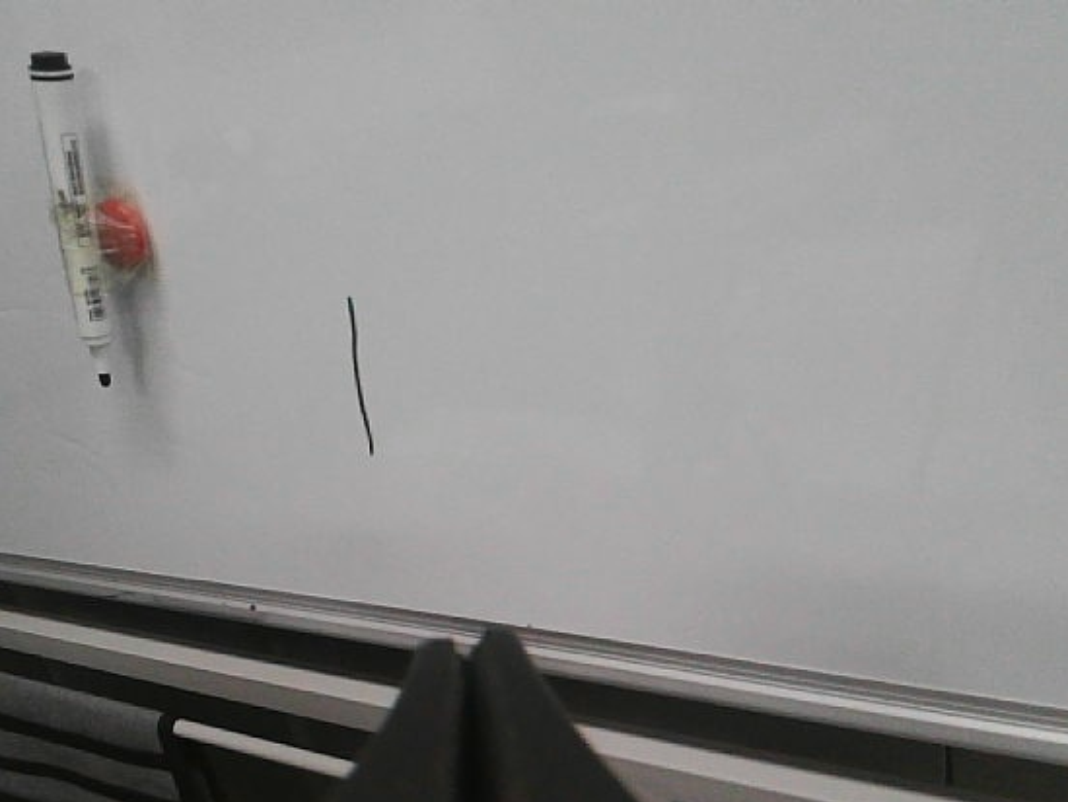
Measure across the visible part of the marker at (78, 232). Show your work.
Real size ≈ 14.1 cm
Edges: (47, 52), (105, 386)
Size in the image = √((105 − 47)² + (386 − 52)²) = 339 px
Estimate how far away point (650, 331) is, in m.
0.311
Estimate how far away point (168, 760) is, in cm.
58.6
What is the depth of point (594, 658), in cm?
38.0
